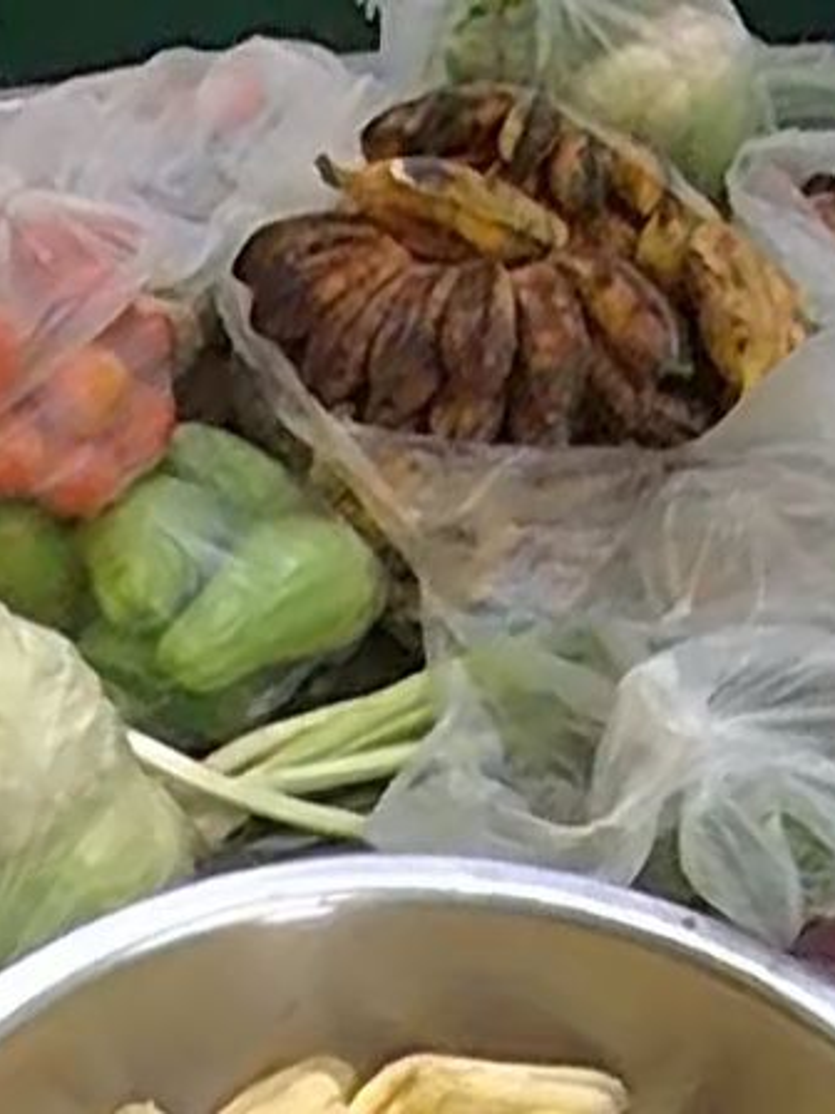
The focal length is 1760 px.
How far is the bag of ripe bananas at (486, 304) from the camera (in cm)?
93.2
